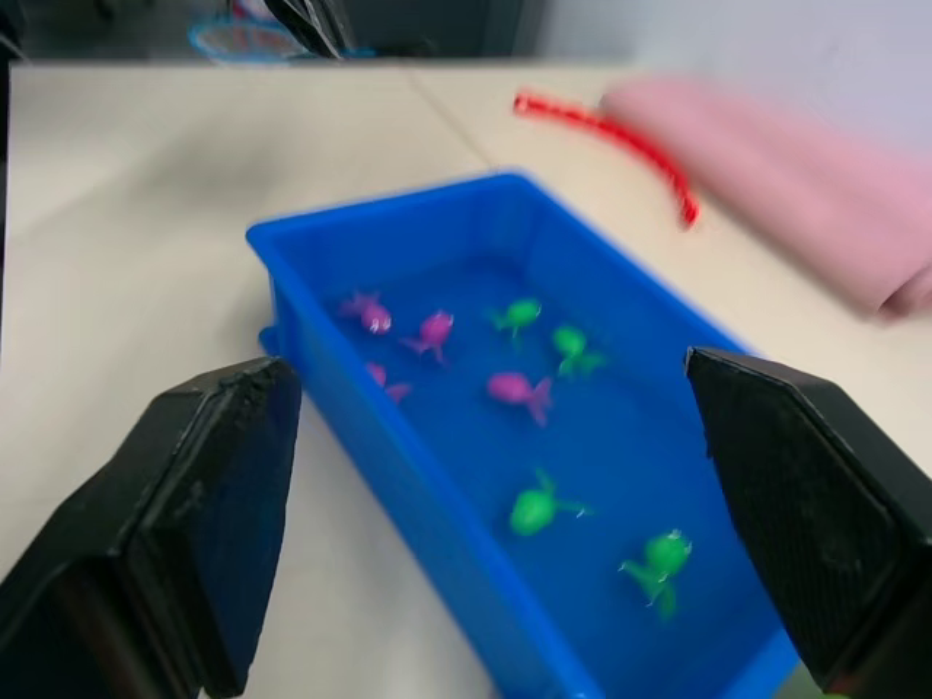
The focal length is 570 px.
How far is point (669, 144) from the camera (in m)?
0.613
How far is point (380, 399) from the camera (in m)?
0.213
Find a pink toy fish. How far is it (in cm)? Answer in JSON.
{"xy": [513, 389], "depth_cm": 30.7}
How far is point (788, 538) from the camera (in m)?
0.069
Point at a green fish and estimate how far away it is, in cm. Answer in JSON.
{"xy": [667, 552], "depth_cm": 24.3}
